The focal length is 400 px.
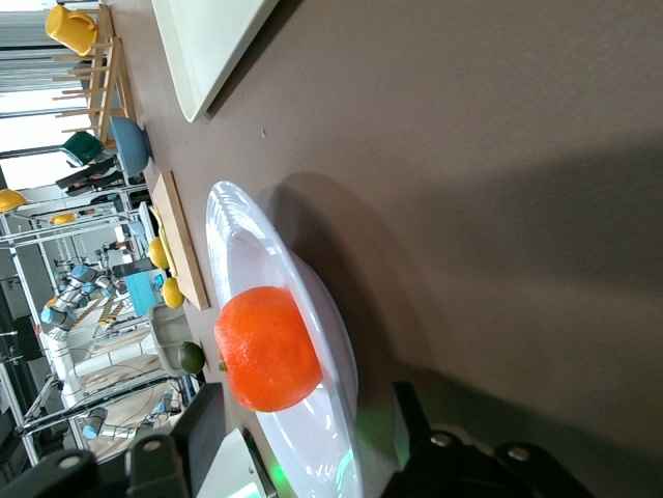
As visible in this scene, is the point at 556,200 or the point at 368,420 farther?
the point at 368,420

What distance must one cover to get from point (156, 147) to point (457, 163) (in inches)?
28.95

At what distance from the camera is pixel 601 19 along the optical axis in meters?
0.08

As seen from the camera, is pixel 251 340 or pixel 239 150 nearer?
pixel 251 340

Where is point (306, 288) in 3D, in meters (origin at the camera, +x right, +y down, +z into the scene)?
(-0.011, 0.015, 0.160)

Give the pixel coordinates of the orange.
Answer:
(267, 348)

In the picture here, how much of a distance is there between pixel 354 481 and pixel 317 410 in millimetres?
105

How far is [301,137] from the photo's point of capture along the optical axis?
0.21 meters

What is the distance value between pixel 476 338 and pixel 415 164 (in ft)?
0.20

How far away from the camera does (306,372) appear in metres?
0.21

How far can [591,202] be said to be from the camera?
8.9cm

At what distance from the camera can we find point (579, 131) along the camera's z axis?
8.7cm

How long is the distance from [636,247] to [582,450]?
0.197ft

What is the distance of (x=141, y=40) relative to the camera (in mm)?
589

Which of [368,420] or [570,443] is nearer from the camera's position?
[570,443]

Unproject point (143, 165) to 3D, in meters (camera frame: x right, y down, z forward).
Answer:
(-0.418, -0.187, 0.875)

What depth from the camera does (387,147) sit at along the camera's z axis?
0.15m

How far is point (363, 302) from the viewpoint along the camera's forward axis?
0.638 ft
